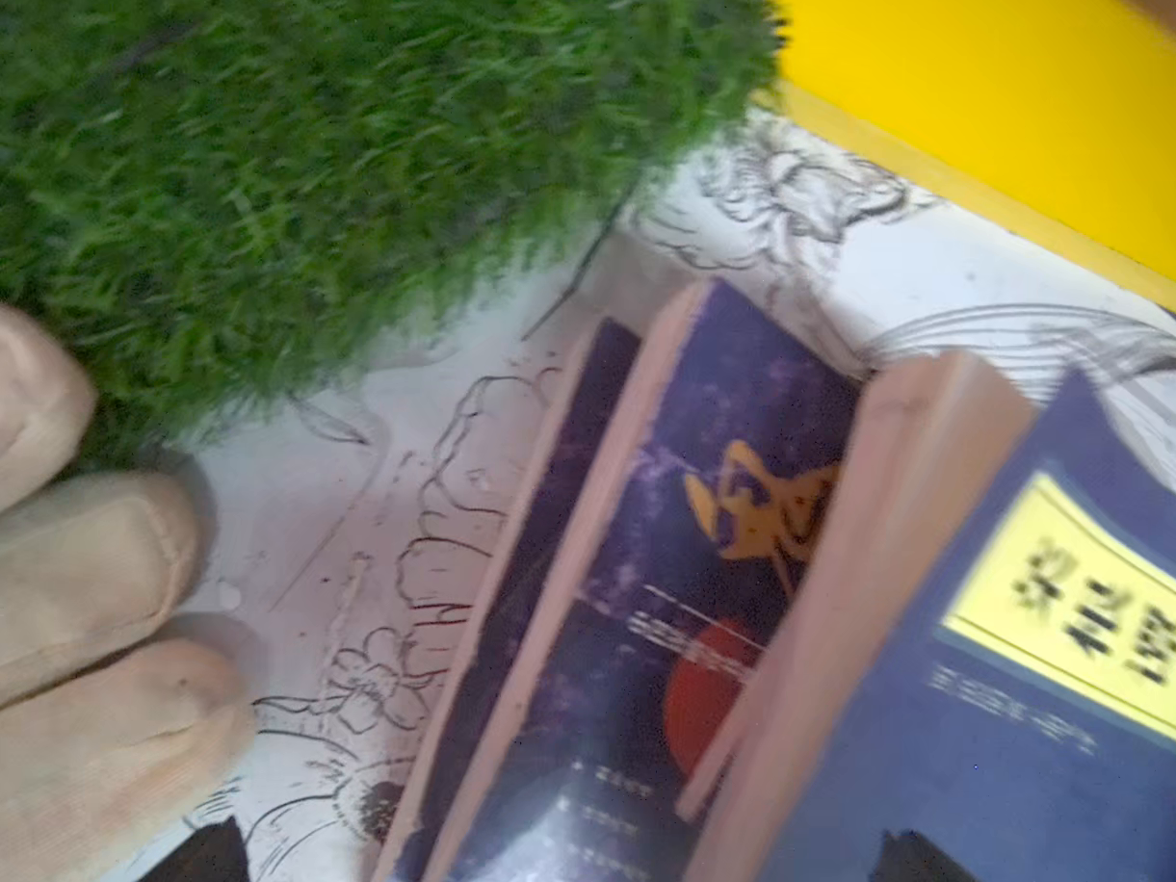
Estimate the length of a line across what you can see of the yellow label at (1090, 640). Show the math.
Actual size ≈ 3.0 cm
Edge pixels: (1067, 688), (1135, 552)
Apparent size = √((1135 - 1067)² + (688 - 552)²) = 152 px
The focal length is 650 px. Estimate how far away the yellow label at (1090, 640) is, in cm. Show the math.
Depth = focal length · actual size / apparent size = 650 · 3.0 / 152 = 12.8 cm
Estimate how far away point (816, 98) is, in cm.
21.4
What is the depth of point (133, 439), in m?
0.141
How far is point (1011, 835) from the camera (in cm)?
13.6
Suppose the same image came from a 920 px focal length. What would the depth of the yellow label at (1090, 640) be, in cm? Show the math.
Depth = focal length · actual size / apparent size = 920 · 3.0 / 152 = 18.2 cm
